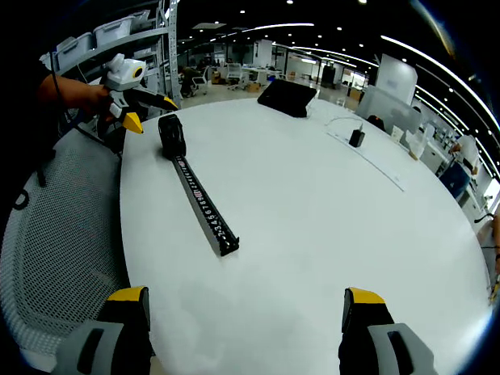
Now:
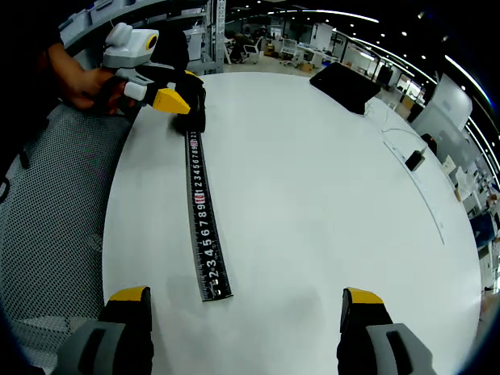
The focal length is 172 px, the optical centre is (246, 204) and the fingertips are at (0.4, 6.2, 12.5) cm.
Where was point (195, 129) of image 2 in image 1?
[179, 154]
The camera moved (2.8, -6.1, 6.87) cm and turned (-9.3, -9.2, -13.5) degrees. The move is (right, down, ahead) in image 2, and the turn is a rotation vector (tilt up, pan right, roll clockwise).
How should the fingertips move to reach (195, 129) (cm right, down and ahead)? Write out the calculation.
In image 1: (179, 154)
Lens distortion: small
With the camera's turn undone = (179, 154) rotated by (9.3, 9.2, 13.5) degrees = (222, 113)
Disparity in x = 222 - 195 = 27 px
Pixels from centre = 222 - 246 = -24 px
Depth = (focal length * move right - pixels from centre * move ahead) / disparity = (172 * 2.8 - (-24) * 6.87) / 27 = (481.6 - (-164.88)) / 27 = 646.48 / 27 = 23.9 cm
Right of the camera ~ -7.8 cm
Down from the camera ~ -11.7 cm
From the fingertips = (right, down, depth) - fingertips = (-7.8, -11.7, 23.9) - (0.4, 6.2, 12.5) = (-8.2, -17.9, 11.4) cm
Between the fingers? no
